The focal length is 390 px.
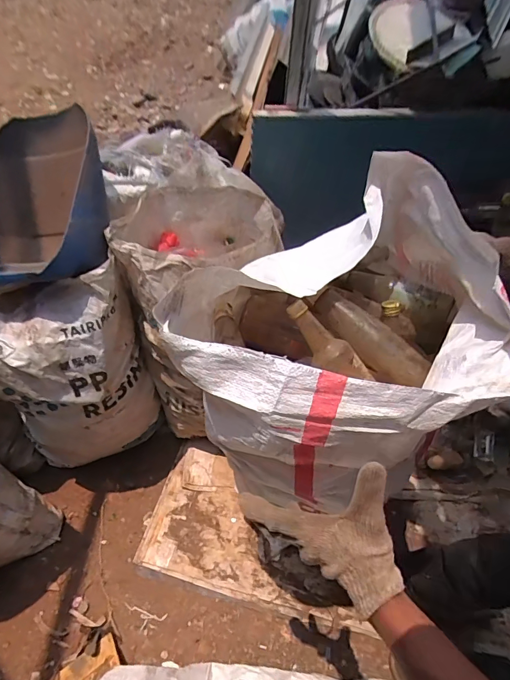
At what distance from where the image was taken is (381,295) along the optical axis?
0.694 metres

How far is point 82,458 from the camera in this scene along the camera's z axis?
1.119 meters

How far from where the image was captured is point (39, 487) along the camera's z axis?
1.130 metres

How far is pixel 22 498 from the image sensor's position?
39.49 inches

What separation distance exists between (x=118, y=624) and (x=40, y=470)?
50.9 cm

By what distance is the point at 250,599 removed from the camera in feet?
3.157

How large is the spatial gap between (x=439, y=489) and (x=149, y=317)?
96.4 cm

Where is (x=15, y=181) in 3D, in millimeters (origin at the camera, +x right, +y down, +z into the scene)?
(-556, -357, 937)

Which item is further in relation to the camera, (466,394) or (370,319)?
(370,319)

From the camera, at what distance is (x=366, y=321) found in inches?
23.42

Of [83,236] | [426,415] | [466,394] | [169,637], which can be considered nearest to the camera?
[426,415]

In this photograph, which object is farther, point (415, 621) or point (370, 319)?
point (370, 319)

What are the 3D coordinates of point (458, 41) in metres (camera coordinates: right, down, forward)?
(0.553, -0.798, 1.181)

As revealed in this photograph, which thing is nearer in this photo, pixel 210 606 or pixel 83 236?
pixel 83 236

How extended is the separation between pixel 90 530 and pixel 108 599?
203 mm

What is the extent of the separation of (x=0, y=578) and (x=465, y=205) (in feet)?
5.968

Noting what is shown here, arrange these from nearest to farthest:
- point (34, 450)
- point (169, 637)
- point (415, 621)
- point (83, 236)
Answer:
point (415, 621) → point (83, 236) → point (169, 637) → point (34, 450)

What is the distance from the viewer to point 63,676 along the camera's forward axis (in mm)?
859

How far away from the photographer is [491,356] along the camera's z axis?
45.2 centimetres

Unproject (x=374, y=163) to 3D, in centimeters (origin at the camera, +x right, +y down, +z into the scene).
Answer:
(17.5, -25.2, 61.4)

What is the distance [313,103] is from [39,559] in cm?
167.3

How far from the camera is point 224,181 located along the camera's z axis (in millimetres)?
1192

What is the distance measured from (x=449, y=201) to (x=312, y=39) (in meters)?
1.744
